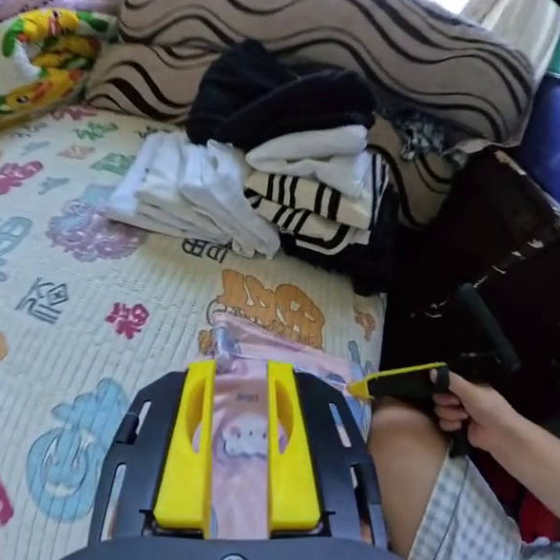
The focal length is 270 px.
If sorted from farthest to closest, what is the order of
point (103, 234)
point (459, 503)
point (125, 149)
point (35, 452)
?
point (125, 149) > point (103, 234) > point (459, 503) > point (35, 452)

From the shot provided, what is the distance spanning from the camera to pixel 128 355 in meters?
0.273

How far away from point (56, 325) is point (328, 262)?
1.410 ft

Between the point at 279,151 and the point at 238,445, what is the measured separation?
39.0 centimetres

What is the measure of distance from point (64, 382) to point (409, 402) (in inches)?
18.83

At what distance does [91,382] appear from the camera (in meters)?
0.235

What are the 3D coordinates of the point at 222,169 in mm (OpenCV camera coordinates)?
(-76, -158, 364)

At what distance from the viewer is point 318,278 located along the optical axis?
49.0cm

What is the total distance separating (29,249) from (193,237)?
0.262 m

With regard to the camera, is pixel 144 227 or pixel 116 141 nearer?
pixel 144 227

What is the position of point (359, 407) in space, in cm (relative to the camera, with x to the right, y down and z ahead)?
(12.2, 17.8, 35.1)

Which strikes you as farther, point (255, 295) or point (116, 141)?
point (116, 141)

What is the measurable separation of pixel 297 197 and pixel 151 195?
207 mm

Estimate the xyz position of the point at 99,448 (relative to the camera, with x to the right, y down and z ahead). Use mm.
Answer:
(-190, 166, 197)

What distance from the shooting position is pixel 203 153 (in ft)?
1.318

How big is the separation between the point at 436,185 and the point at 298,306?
1.888 feet

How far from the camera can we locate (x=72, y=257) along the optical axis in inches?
12.49

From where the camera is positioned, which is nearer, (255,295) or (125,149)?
(255,295)

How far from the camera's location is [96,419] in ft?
0.701

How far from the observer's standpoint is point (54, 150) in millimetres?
458

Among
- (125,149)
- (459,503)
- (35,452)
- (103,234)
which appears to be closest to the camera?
(35,452)

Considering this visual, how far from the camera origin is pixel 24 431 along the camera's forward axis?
0.548ft

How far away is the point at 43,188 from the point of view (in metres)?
0.378
